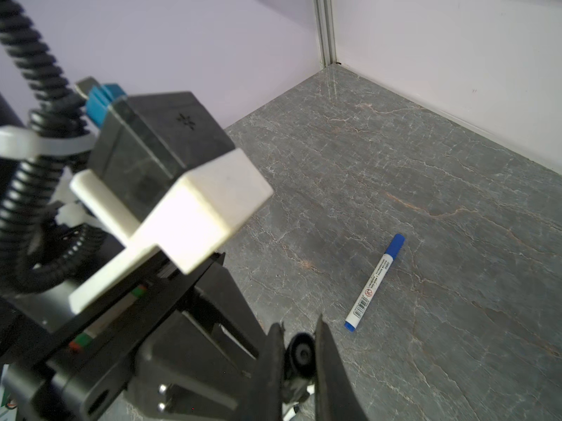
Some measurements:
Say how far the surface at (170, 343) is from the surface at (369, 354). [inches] 9.7 inches
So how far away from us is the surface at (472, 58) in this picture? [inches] 14.1 inches
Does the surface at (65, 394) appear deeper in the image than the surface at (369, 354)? No
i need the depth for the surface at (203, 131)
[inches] 3.1 inches
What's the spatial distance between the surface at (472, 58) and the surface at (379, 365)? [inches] 17.8 inches
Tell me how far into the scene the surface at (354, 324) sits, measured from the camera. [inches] 11.0 inches
